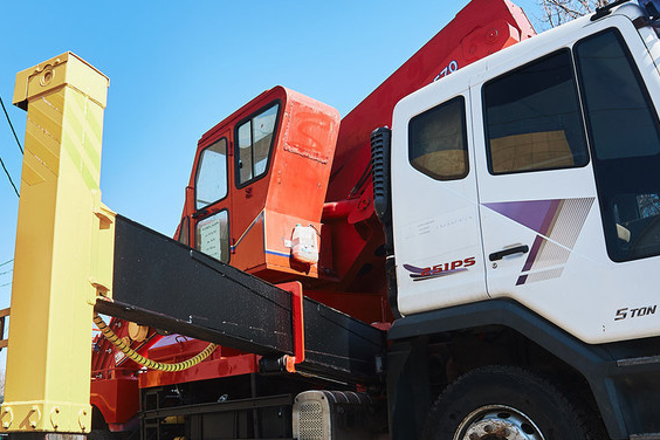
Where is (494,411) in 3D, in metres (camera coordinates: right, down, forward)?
(0.93, 1.11, 4.02)

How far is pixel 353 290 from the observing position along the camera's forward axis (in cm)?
623

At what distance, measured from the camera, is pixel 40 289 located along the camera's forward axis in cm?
224

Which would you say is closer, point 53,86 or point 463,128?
point 53,86

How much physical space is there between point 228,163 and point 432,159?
101 inches

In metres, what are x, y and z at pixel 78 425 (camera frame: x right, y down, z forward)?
(-0.84, 0.68, 2.18)

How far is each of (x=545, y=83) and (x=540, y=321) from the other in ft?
4.73

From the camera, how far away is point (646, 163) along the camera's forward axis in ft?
12.8

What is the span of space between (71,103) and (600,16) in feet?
10.6

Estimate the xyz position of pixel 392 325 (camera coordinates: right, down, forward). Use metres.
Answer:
(0.41, 0.72, 4.67)

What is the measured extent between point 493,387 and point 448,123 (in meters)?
1.78

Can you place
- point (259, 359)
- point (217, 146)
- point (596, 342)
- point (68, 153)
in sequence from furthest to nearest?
point (217, 146)
point (259, 359)
point (596, 342)
point (68, 153)

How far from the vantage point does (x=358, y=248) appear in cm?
609

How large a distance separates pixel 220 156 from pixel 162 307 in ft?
13.6

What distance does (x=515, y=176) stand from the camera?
4320 mm

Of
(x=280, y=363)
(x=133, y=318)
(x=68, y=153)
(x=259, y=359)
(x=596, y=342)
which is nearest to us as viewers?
(x=68, y=153)

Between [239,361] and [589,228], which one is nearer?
[589,228]

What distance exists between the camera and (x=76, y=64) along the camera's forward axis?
8.43 ft

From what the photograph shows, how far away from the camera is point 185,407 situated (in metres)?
6.49

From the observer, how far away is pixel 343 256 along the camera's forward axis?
20.5 ft

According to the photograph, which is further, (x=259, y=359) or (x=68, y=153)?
(x=259, y=359)

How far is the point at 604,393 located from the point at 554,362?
0.59m

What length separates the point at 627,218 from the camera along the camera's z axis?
385 cm
